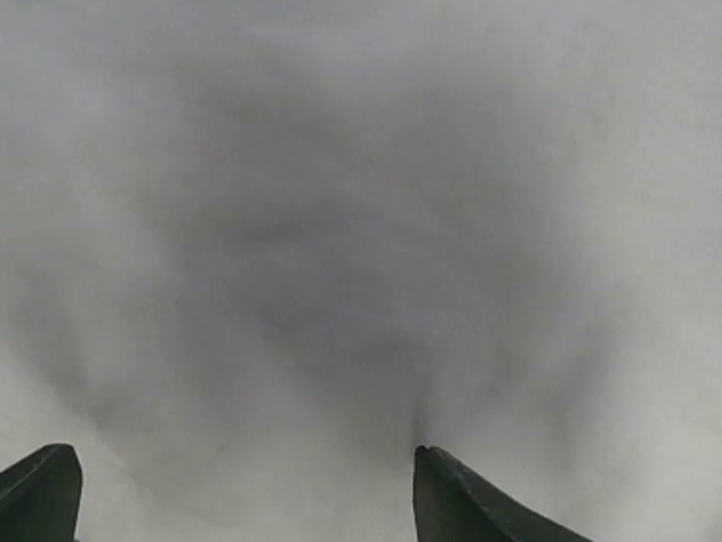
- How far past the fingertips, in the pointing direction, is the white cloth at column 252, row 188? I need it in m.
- 0.028 metres
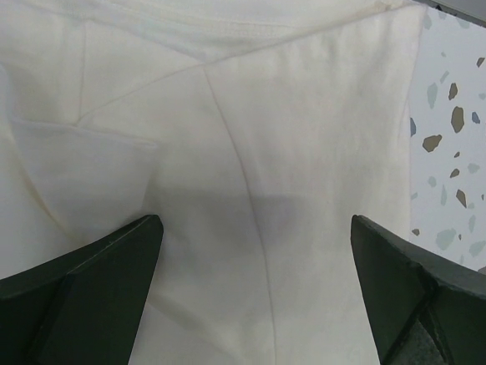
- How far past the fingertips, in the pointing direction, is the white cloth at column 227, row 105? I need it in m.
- 0.050 metres
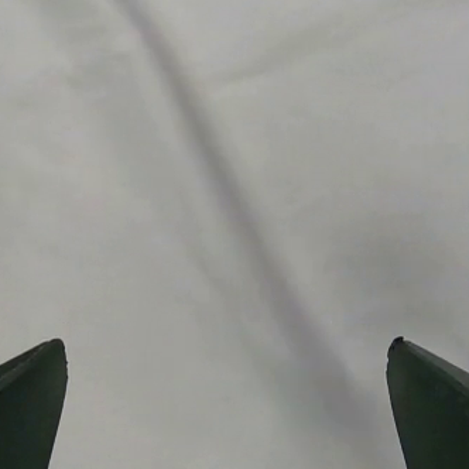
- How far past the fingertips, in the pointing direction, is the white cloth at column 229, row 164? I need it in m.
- 0.124 metres
